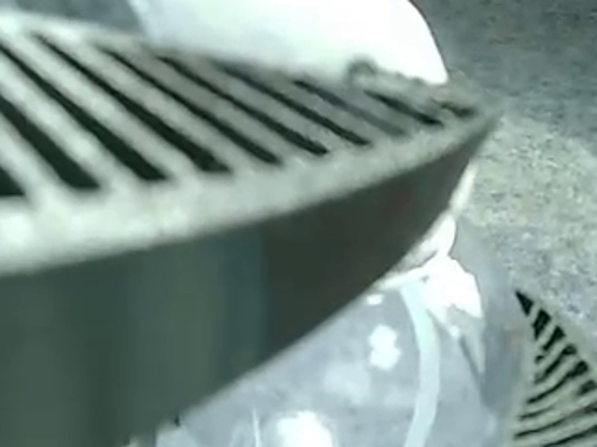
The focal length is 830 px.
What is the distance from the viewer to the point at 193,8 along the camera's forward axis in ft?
0.20

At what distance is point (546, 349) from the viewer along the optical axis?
0.10 meters

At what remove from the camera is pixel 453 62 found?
356 millimetres

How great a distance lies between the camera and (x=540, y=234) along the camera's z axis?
28.5 cm

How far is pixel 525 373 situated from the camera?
10.2cm

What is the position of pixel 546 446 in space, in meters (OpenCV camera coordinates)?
(0.027, 0.024, 0.092)

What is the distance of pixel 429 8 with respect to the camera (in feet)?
1.27

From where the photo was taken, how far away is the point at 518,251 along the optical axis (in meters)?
0.28

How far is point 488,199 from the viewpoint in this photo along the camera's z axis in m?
0.30

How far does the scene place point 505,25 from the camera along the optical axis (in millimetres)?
378
